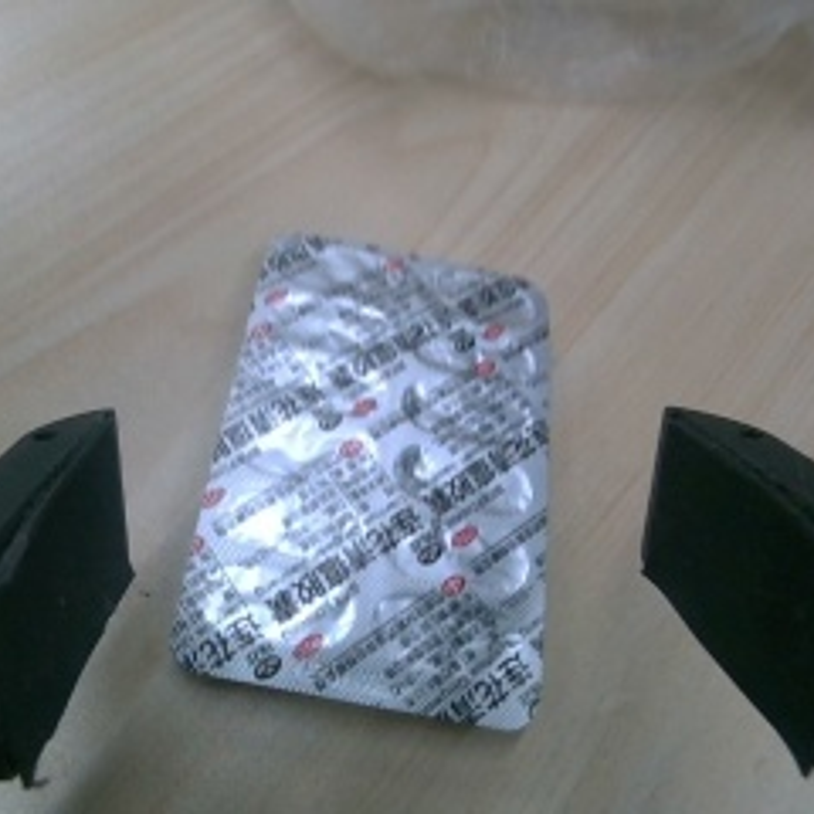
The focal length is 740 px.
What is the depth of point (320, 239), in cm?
14.8
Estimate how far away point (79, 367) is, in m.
0.14
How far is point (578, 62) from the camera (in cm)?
18.9
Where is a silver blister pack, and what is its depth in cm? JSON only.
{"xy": [361, 595], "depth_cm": 11.8}
